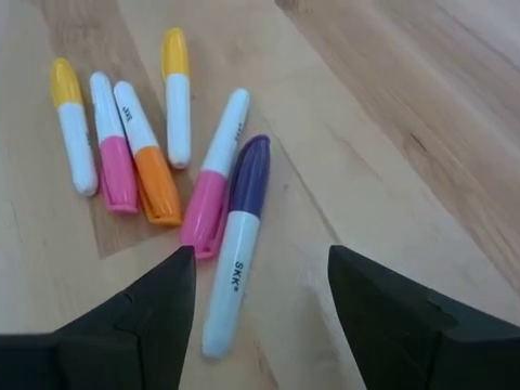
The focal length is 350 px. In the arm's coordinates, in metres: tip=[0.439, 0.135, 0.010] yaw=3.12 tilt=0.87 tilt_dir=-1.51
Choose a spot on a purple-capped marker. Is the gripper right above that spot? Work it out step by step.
Purple-capped marker: pixel (235, 244)
Where the gripper would land: (263, 278)
Offset right in the picture ≈ -0.009 m
Offset up in the picture ≈ 0.010 m
Picture right, in the arm's axes = (cos(yaw), sin(yaw)) = (cos(3.12), sin(3.12)) = (-1.000, 0.022)
Picture up, in the arm's axes = (-sin(yaw), cos(yaw)) = (-0.022, -1.000)
Move = offset right · picture right + offset up · picture up = -0.009 · (-1.000, 0.022) + 0.010 · (-0.022, -1.000) = (0.009, -0.010) m
Target = tip + move = (0.439, 0.135) + (0.009, -0.010) = (0.448, 0.125) m
Length of the move = √(0.009² + (-0.010)²) = 0.013 m
Lined up (within 0.02 m)? 0.013 < 0.02, so yes
